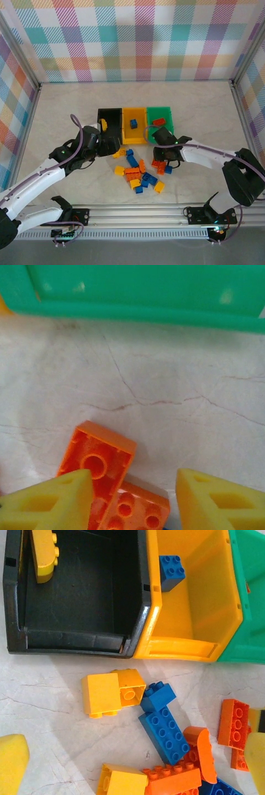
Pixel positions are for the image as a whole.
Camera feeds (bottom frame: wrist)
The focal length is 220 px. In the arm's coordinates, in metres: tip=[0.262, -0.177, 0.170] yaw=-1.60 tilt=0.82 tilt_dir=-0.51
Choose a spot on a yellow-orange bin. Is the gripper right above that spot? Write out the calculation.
Yellow-orange bin: at (198, 590)
Where the gripper would land: (70, 730)
Error right in the image ~ 0.159 m
Error up in the image ~ 0.187 m
Image right, in the arm's axes = (cos(yaw), sin(yaw)) = (cos(-1.60), sin(-1.60)) = (-0.029, -1.000)
Image up, in the arm's axes = (-sin(yaw), cos(yaw)) = (1.000, -0.029)
Move = error right * image right + error up * image up = 0.159 * (-0.029, -1.000) + 0.187 * (1.000, -0.029) = (0.182, -0.164) m
New position = tip + move = (0.262, -0.177) + (0.182, -0.164) = (0.444, -0.341) m
Distance to move = sqrt(0.182**2 + (-0.164)**2) = 0.245 m
Lined up (within 0.02 m)? 0.245 >= 0.02, so no
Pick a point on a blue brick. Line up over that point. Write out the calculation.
Blue brick: at (171, 570)
Where the gripper would land: (70, 730)
Error right in the image ~ 0.100 m
Error up in the image ~ 0.190 m
Image right, in the arm's axes = (cos(yaw), sin(yaw)) = (cos(-1.60), sin(-1.60)) = (-0.029, -1.000)
Image up, in the arm's axes = (-sin(yaw), cos(yaw)) = (1.000, -0.029)
Move = error right * image right + error up * image up = 0.100 * (-0.029, -1.000) + 0.190 * (1.000, -0.029) = (0.187, -0.106) m
New position = tip + move = (0.262, -0.177) + (0.187, -0.106) = (0.449, -0.283) m
Distance to move = sqrt(0.187**2 + (-0.106)**2) = 0.215 m
Lined up before the move (within 0.02 m)? 0.215 >= 0.02, so no
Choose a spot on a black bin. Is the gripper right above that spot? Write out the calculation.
Black bin: at (82, 585)
Where the gripper would land: (70, 730)
Error right in the image ~ 0.001 m
Error up in the image ~ 0.167 m
Image right, in the arm's axes = (cos(yaw), sin(yaw)) = (cos(-1.60), sin(-1.60)) = (-0.029, -1.000)
Image up, in the arm's axes = (-sin(yaw), cos(yaw)) = (1.000, -0.029)
Move = error right * image right + error up * image up = 0.001 * (-0.029, -1.000) + 0.167 * (1.000, -0.029) = (0.167, -0.006) m
New position = tip + move = (0.262, -0.177) + (0.167, -0.006) = (0.429, -0.183) m
Distance to move = sqrt(0.167**2 + (-0.006)**2) = 0.167 m
Lined up (within 0.02 m)? 0.167 >= 0.02, so no
